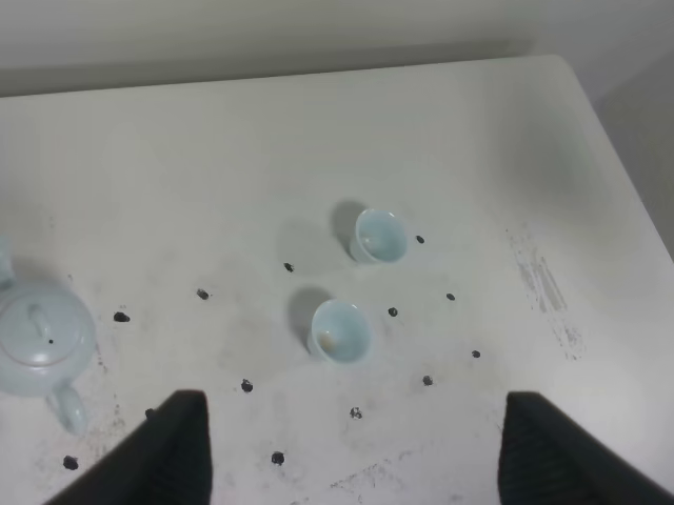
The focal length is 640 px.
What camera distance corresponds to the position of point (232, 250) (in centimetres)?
55.3

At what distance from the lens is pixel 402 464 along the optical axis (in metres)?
0.56

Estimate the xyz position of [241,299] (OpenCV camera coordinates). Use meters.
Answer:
(-0.086, 0.036, 0.541)

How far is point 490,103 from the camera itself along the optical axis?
0.81 meters

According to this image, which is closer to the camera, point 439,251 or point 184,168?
point 184,168

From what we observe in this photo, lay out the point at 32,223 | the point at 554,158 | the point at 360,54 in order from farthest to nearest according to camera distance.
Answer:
1. the point at 554,158
2. the point at 360,54
3. the point at 32,223

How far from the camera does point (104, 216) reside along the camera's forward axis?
507 millimetres

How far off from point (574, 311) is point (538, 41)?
44.5cm

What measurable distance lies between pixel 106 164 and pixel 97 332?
0.14 metres

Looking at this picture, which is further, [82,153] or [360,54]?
[360,54]

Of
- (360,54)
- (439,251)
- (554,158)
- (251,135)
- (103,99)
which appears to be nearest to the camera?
(103,99)

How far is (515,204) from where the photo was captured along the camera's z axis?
763 mm

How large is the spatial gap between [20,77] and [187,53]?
0.15 m

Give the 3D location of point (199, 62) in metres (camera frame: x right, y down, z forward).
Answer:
(-0.144, -0.195, 0.643)

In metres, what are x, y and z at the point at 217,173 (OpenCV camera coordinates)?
(-0.113, -0.076, 0.573)

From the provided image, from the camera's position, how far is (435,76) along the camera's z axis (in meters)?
0.77

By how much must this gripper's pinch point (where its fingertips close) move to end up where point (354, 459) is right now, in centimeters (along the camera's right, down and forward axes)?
(0.6, 13.9, 41.3)

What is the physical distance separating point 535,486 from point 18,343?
1.226 ft

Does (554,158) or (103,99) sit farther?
(554,158)

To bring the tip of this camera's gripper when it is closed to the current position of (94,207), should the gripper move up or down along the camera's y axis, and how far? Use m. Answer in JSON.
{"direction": "up", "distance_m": 0.069}

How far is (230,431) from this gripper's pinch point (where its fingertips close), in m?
0.40

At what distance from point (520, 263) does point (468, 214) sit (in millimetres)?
85

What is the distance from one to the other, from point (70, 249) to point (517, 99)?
59.6cm

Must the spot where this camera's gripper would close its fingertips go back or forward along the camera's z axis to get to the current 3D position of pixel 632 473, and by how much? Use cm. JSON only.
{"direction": "back", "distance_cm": 3.3}

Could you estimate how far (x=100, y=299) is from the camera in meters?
0.48

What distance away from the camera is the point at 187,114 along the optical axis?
1.901ft

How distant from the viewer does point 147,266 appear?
1.674ft
